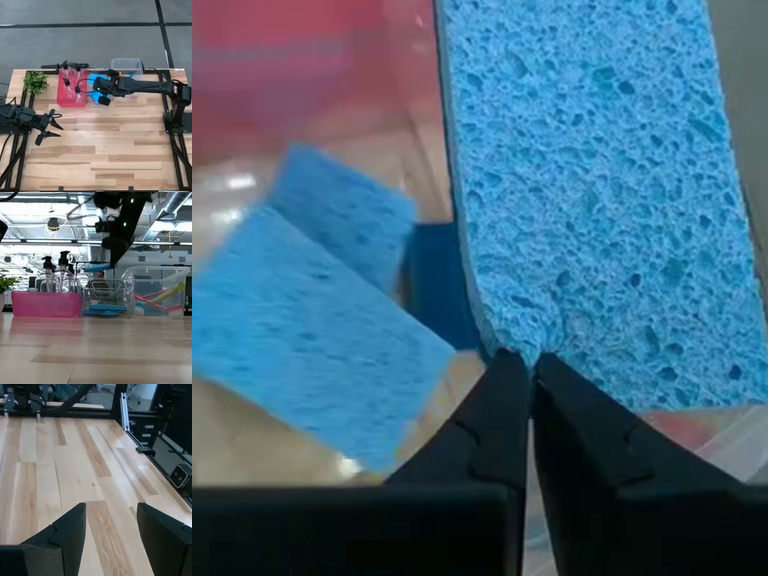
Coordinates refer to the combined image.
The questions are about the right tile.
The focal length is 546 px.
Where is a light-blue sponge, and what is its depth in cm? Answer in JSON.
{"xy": [605, 177], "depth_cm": 13.2}
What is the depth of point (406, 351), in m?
0.222
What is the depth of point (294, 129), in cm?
25.3
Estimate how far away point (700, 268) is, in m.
0.128
